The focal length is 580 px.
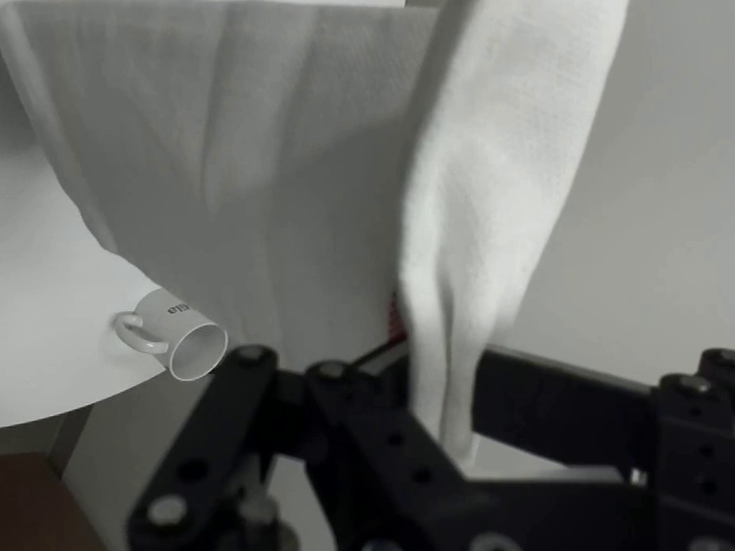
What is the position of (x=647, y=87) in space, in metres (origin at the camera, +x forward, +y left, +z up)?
(0.743, -0.346, 0.233)

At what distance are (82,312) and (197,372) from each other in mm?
156

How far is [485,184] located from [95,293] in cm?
61.8

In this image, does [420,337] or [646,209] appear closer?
[420,337]

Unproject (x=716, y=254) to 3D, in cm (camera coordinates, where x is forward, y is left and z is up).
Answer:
(72.7, -42.0, 2.5)

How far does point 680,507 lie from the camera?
0.081m

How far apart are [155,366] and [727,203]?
0.746 m

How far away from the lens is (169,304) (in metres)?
0.696

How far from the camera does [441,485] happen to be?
85 mm

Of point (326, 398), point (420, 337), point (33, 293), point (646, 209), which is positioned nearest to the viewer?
point (326, 398)

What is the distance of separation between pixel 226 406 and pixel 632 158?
2.531 ft

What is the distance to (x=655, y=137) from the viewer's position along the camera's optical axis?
2.460 ft

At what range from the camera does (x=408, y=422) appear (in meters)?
0.099

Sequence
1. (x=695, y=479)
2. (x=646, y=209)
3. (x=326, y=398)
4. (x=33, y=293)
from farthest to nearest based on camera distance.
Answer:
(x=646, y=209)
(x=33, y=293)
(x=326, y=398)
(x=695, y=479)

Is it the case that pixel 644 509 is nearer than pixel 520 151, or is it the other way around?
pixel 644 509

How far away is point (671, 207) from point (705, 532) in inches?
29.95

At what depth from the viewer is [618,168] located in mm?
777

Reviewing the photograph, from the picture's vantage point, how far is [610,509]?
0.089 metres

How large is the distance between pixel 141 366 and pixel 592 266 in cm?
62.2

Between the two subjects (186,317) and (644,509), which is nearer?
(644,509)

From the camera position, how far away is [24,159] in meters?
0.537

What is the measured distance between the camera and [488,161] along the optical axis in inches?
5.82

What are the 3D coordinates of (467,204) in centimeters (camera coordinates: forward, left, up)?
(14.7, -2.5, 1.8)
